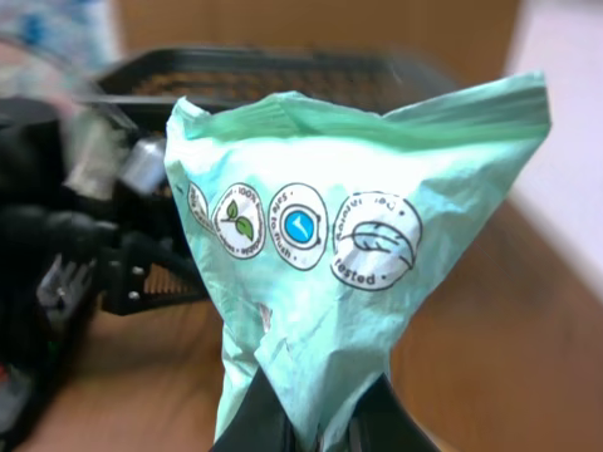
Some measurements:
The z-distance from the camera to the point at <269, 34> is 0.807 metres.
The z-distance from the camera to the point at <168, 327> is 0.521 metres.
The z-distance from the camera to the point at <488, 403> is 0.424 metres.
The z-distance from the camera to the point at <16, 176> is 0.316 metres.
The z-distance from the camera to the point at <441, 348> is 0.487 metres.
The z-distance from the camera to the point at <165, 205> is 0.360 metres.
